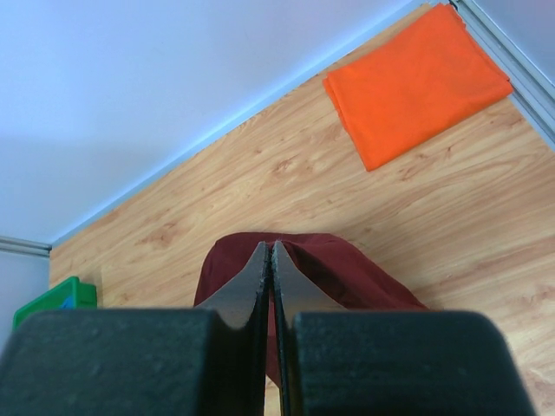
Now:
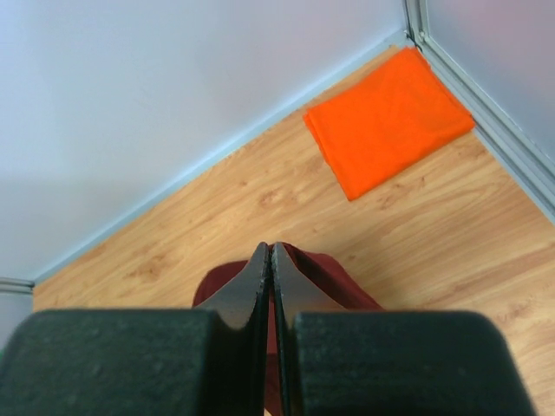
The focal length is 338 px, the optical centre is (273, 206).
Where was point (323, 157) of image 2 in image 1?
[342, 124]
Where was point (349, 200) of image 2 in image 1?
[368, 170]
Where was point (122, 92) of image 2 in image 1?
[134, 49]
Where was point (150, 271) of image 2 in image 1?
[161, 238]
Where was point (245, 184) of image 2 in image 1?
[260, 152]
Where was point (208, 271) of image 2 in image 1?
[217, 240]
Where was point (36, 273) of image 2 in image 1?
[54, 237]
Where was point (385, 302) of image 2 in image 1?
[400, 278]
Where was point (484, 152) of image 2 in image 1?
[520, 120]
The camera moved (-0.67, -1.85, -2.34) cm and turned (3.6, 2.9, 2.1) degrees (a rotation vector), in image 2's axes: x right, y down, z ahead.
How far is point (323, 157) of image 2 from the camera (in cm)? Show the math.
In image 1: (342, 124)
Lens distortion: small
With the camera's turn undone = (342, 124) rotated by (-3.6, -2.9, -2.1) degrees = (321, 145)
Parallax in y = 145 - 157 = -12 px
Pixels from centre = 145 - 206 = -61 px
Depth = (focal length * move down - pixels from centre * move ahead) / parallax = (338 * (-1.85) - (-61) * (-2.34)) / (-12) = (-625.3 - 142.74) / (-12) = -768.04 / (-12) = 64.0 cm
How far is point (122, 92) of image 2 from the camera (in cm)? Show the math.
In image 1: (134, 49)
Lens distortion: small
With the camera's turn undone = (134, 49) rotated by (-3.6, -2.9, -2.1) degrees = (112, 76)
Parallax in y = 76 - 92 = -16 px
Pixels from centre = 76 - 206 = -130 px
Depth = (focal length * move down - pixels from centre * move ahead) / parallax = (338 * (-1.85) - (-130) * (-2.34)) / (-16) = (-625.3 - 304.2) / (-16) = -929.5 / (-16) = 58.1 cm
